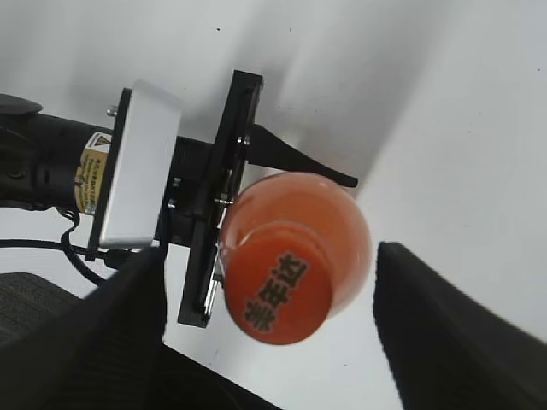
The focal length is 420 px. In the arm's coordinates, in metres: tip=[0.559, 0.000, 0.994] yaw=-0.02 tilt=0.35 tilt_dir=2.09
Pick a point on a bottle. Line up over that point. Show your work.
Bottle: at (295, 237)
Spot straight below the gripper: (271, 276)
Error right in the image ≈ 0.007 m
Error up in the image ≈ 0.014 m
Image right, in the arm's axes = (cos(yaw), sin(yaw)) = (cos(-0.02), sin(-0.02)) = (1.000, -0.020)
Image up, in the arm's axes = (-sin(yaw), cos(yaw)) = (0.020, 1.000)
Move = error right × image right + error up × image up = 0.007 × (1.000, -0.020) + 0.014 × (0.020, 1.000) = (0.007, 0.014) m
New position = tip + move = (0.559, 0.000) + (0.007, 0.014) = (0.566, 0.014) m
Length of the move = √(0.007² + 0.014²) = 0.016 m
Lined up before the move (within 0.02 m)? 0.016 < 0.02, so yes
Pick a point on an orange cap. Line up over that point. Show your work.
Orange cap: at (278, 286)
Spot straight below the gripper: (271, 276)
Error right in the image ≈ 0.004 m
Error up in the image ≈ 0.002 m
Image right, in the arm's axes = (cos(yaw), sin(yaw)) = (cos(-0.02), sin(-0.02)) = (1.000, -0.020)
Image up, in the arm's axes = (-sin(yaw), cos(yaw)) = (0.020, 1.000)
Move = error right × image right + error up × image up = 0.004 × (1.000, -0.020) + 0.002 × (0.020, 1.000) = (0.004, 0.002) m
New position = tip + move = (0.559, 0.000) + (0.004, 0.002) = (0.563, 0.002) m
Length of the move = √(0.004² + 0.002²) = 0.004 m
Lined up before the move (within 0.02 m)? 0.004 < 0.02, so yes
